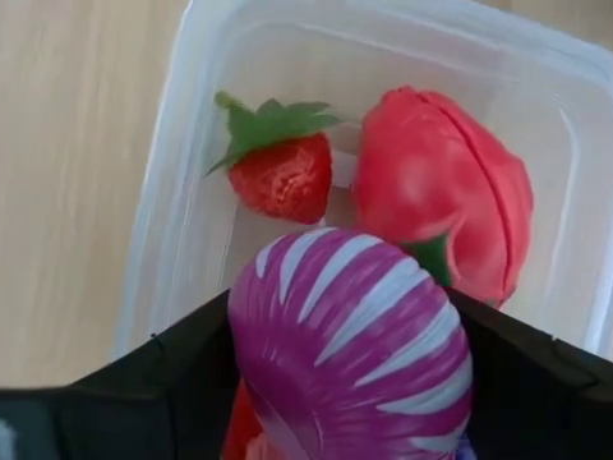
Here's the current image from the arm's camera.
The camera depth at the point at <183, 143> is 14 cm.
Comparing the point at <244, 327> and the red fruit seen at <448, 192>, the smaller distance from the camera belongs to the point at <244, 327>.
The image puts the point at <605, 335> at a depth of 18 cm.
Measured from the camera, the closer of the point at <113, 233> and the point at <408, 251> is the point at <408, 251>.
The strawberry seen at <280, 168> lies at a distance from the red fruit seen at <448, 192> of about 4 cm.
